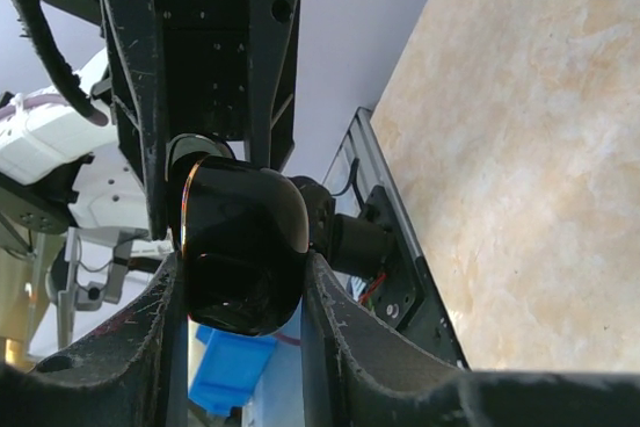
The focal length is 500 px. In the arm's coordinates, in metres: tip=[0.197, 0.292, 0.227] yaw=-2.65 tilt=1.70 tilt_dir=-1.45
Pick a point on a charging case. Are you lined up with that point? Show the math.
Charging case: at (239, 250)
Spot straight below the gripper: right of the picture
Error right in the picture: about 0.016 m (as if seen from straight overhead; perspective puts the point's pixel left of the landing spot)
Error up in the picture: about -0.019 m
Picture right, in the arm's axes = (cos(yaw), sin(yaw)) = (cos(-2.65), sin(-2.65)) = (-0.882, -0.472)
Picture up, in the arm's axes = (-sin(yaw), cos(yaw)) = (0.472, -0.882)
Move = error right * picture right + error up * picture up = 0.016 * (-0.882, -0.472) + (-0.019) * (0.472, -0.882) = (-0.023, 0.009) m
New position = tip + move = (0.197, 0.292) + (-0.023, 0.009) = (0.174, 0.301) m
Distance to move = sqrt((-0.023)^2 + 0.009^2) = 0.025 m
Lined up (within 0.02 m)? 0.025 >= 0.02, so no
